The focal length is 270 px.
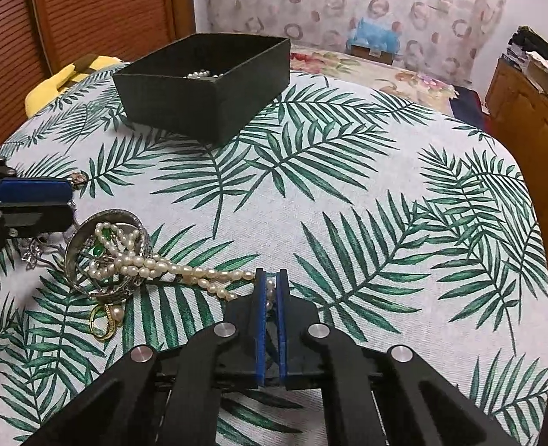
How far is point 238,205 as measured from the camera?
0.17 metres

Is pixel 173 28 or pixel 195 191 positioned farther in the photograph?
pixel 173 28

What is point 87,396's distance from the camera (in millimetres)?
46

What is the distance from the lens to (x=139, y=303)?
12.5 cm

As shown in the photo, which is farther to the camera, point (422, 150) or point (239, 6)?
point (239, 6)

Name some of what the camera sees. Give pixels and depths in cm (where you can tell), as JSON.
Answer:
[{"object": "leaf-print cloth", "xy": [359, 200], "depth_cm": 16.7}, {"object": "silver bangle", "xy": [108, 253]}, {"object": "pearl strand", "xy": [170, 265]}]

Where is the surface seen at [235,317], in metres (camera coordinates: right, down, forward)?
(-0.014, 0.034, 0.091)

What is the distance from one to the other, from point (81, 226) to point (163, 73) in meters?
0.20

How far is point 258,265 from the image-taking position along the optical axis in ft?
0.46

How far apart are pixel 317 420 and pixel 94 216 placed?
16.8 centimetres

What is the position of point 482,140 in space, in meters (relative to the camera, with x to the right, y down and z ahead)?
(0.235, -0.090, 0.219)

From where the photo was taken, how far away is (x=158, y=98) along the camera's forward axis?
0.19 m

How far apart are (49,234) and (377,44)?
6.609 feet

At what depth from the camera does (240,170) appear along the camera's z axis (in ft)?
0.60

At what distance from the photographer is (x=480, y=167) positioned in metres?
0.19

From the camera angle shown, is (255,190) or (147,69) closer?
(255,190)

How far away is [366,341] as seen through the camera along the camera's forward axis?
0.12 meters

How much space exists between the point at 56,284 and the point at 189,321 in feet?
0.33
